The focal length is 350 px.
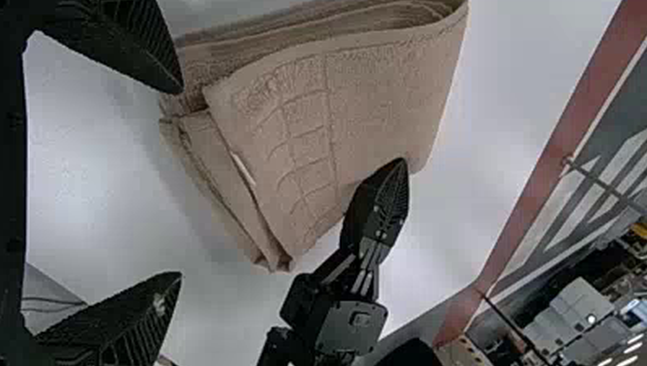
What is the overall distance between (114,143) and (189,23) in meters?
0.085

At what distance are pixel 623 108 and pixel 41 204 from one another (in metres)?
3.785

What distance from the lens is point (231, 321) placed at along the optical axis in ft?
1.372

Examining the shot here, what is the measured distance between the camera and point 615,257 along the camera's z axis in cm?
656.6

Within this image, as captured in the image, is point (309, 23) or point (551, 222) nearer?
point (309, 23)

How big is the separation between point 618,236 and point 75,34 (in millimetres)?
8845

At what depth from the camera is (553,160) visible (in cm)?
290.9

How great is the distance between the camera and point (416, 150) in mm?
304

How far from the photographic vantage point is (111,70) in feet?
0.605

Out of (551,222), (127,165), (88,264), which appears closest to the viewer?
(127,165)

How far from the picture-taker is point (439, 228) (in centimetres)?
54.7

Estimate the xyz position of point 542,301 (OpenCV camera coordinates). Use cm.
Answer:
(436.8, 237.5, 699.4)

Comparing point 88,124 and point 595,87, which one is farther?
point 595,87

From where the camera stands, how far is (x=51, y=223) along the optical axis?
22.4 cm

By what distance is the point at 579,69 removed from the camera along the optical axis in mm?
434

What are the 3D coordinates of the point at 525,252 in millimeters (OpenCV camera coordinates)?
(2601, 900, 4508)

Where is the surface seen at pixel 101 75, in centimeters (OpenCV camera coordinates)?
(-11.7, -5.7, 18.4)

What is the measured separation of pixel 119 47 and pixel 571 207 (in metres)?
5.009

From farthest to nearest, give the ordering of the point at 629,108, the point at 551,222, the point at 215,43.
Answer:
the point at 551,222 > the point at 629,108 > the point at 215,43

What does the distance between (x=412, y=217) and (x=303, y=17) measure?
0.326 meters

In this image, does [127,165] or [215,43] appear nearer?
[215,43]

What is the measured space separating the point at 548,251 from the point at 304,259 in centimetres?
584.2

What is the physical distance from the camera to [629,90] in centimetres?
268.7
